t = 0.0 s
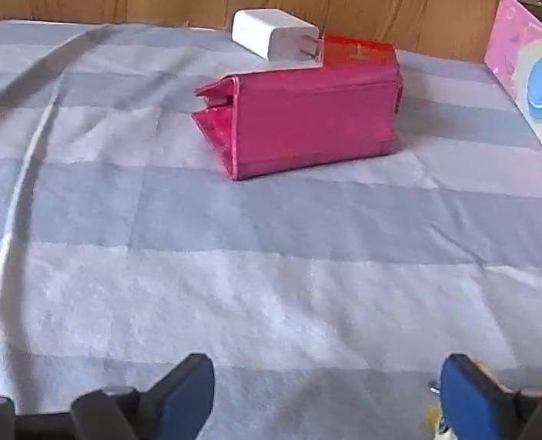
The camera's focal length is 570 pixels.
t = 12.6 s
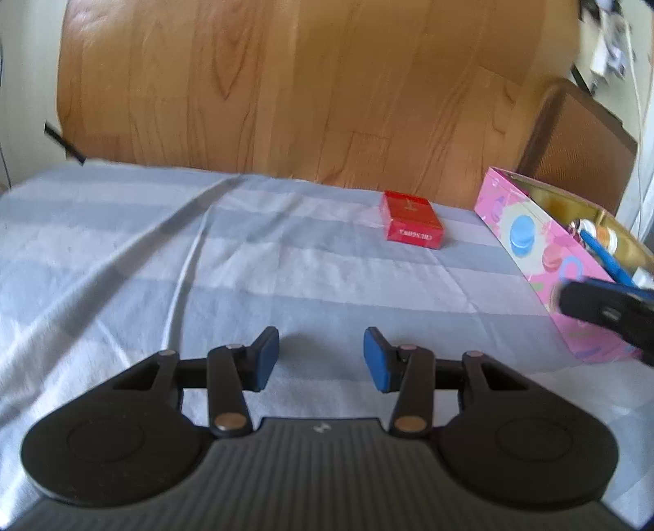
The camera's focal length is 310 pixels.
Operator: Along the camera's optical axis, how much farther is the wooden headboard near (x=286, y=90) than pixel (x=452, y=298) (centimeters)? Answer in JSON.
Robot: {"estimate_cm": 9.8}
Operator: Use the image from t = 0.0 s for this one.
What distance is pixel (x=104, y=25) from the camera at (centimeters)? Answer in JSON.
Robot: {"estimate_cm": 46.1}
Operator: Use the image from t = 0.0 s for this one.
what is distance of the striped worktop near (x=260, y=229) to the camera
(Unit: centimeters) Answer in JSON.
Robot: {"estimate_cm": 25.7}
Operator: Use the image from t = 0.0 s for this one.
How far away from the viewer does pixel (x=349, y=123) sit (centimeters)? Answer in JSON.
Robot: {"estimate_cm": 29.7}
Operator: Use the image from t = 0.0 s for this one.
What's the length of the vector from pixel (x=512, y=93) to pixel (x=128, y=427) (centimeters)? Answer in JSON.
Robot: {"estimate_cm": 42.2}
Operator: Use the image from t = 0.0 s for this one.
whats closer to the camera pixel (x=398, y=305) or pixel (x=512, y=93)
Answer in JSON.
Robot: {"estimate": "pixel (x=398, y=305)"}
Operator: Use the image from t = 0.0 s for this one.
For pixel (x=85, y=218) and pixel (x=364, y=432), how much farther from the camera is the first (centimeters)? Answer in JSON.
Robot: {"estimate_cm": 7.2}
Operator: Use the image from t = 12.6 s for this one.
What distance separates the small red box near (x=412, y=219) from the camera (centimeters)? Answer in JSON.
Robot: {"estimate_cm": 28.3}
